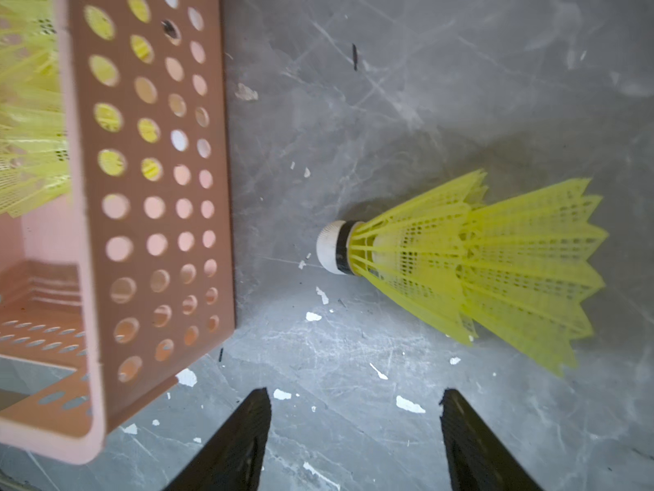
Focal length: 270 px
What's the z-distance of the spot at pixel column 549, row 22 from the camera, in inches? 5 in
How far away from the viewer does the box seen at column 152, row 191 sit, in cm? 12 cm
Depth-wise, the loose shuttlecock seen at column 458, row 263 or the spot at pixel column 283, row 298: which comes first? The loose shuttlecock seen at column 458, row 263
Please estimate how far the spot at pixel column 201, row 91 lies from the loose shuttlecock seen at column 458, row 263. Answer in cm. 15 cm
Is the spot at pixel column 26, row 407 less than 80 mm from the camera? No
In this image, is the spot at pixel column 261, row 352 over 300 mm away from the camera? No
